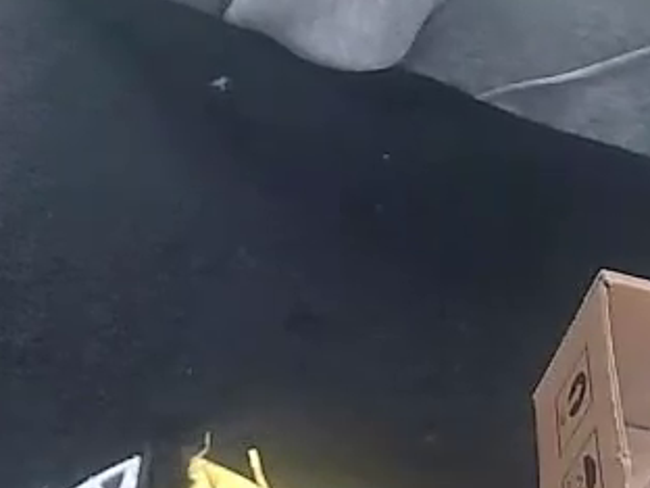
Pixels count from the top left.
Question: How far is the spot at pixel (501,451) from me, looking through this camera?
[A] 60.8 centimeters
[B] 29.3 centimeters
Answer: [B] 29.3 centimeters

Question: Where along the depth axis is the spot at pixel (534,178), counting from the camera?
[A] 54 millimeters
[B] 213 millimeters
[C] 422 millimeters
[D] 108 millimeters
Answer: [C] 422 millimeters

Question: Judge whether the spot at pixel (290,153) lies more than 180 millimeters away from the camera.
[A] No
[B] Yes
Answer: [B] Yes

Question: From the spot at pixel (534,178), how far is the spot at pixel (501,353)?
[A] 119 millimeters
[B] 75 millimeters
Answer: [A] 119 millimeters

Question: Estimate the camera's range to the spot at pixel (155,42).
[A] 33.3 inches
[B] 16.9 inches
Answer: [B] 16.9 inches

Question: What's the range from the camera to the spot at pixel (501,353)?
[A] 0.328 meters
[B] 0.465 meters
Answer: [A] 0.328 meters

